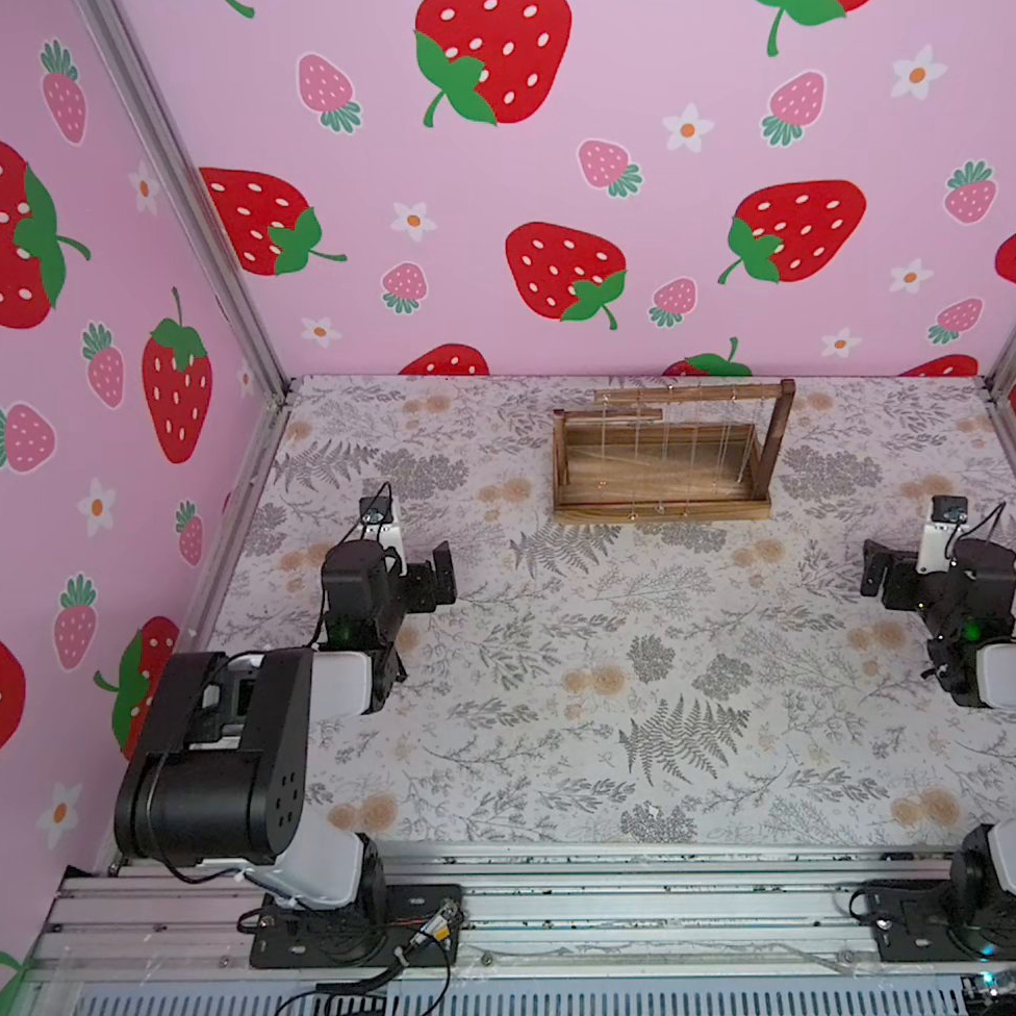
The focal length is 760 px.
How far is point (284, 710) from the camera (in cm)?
48.5
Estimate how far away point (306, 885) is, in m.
0.57
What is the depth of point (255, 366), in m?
1.21
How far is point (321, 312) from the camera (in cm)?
117.3
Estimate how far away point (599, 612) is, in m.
0.98
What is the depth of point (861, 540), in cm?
105.5
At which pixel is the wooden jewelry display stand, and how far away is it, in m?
(642, 454), 1.154 m
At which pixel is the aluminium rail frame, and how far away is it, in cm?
(159, 945), 75.3 cm
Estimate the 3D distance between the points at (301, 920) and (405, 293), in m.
0.81
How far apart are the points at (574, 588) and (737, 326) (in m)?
0.49
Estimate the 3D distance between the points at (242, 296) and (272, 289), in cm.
4.2
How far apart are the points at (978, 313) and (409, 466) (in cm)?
90.5
